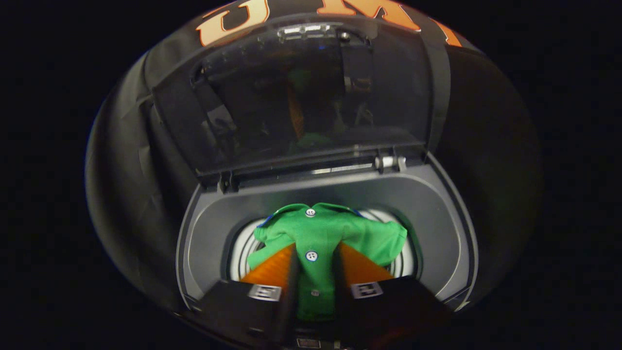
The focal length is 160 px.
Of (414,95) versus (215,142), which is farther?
(215,142)

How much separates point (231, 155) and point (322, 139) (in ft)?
0.488

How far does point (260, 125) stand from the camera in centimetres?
19.8

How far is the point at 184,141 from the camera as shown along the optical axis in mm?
198

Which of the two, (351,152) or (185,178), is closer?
(351,152)

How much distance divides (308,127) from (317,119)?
0.053 ft

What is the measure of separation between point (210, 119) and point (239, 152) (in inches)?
3.17

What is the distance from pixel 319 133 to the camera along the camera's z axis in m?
0.210

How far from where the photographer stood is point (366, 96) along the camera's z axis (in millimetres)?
170

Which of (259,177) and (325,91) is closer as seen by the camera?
(325,91)

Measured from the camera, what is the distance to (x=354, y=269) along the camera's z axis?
9.3 cm

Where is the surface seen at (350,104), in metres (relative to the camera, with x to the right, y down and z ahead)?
(0.045, -0.108, 0.179)

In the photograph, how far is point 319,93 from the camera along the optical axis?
16.8 centimetres

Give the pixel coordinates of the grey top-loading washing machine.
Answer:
(437, 218)

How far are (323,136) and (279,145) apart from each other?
0.066m

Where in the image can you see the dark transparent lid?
[311, 92]

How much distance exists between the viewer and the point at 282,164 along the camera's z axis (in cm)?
23.4

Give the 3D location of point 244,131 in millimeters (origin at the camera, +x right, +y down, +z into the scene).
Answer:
(-103, -77, 201)

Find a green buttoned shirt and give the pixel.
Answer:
(336, 233)

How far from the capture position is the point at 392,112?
182 mm
